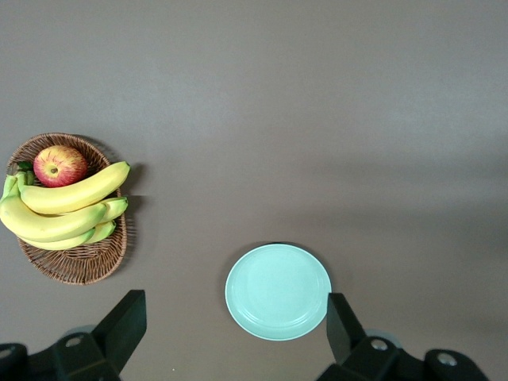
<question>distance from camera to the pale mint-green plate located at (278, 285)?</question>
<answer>Roughly 594 millimetres.</answer>
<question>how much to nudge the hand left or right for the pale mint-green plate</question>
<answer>About 52 millimetres to the right.</answer>
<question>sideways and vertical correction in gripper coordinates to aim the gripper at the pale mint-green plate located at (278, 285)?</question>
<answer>It's 52 millimetres to the right and 152 millimetres down in the gripper's frame.</answer>
